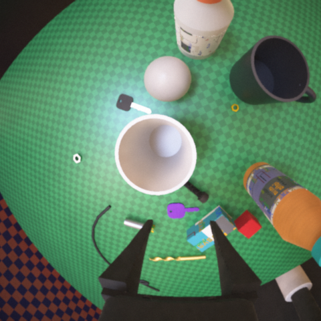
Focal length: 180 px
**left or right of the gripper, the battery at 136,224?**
Left

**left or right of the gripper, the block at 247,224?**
Right

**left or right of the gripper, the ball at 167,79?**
Left

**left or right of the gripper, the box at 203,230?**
Right

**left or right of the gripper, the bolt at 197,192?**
Right

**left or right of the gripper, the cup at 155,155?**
Left

